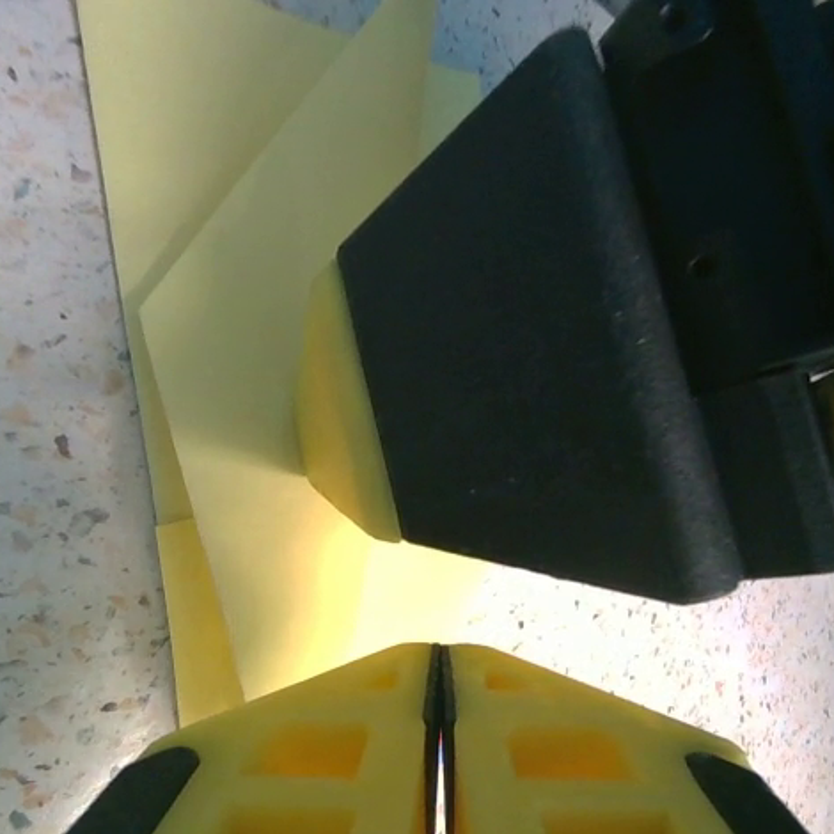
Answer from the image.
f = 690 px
the thin yellow creased paper sheet at (201, 84) separation from fingertips:
4.3 in
